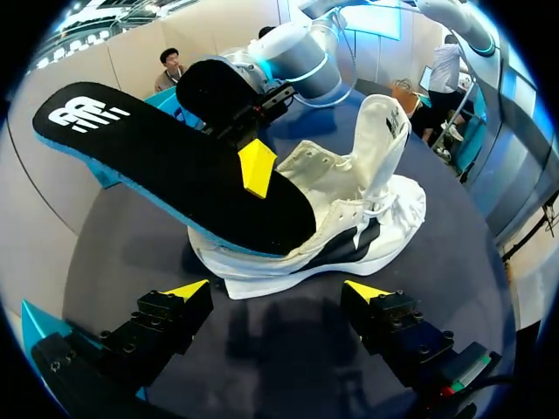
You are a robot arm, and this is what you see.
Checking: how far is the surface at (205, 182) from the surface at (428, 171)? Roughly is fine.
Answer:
42 centimetres.
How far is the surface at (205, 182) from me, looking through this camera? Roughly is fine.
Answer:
10 centimetres.
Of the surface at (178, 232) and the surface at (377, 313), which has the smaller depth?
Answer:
The surface at (377, 313).
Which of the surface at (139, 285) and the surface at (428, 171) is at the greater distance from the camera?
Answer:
The surface at (428, 171).
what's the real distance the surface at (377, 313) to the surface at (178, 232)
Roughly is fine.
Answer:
27 centimetres.
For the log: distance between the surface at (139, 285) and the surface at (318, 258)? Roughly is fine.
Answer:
25 centimetres.
